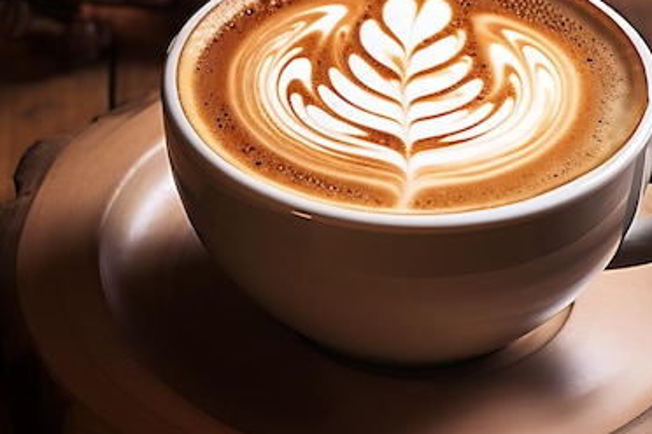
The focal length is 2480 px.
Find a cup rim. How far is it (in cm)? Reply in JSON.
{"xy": [414, 217], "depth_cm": 52.6}
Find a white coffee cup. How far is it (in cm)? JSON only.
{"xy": [458, 240], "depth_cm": 52.8}
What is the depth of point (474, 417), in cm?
56.0
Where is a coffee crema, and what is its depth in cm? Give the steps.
Pixel: (412, 83)
Opposite edges: (177, 76), (644, 90)
Size in the image = √((644 - 177)² + (90 - 76)²) = 467 px
Actual size ≈ 10.9 cm
Distance = focal length × actual size / size in the image = 2480 × 10.9 / 467 = 57.9 cm
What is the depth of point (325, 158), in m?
0.56
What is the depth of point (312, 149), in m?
0.56
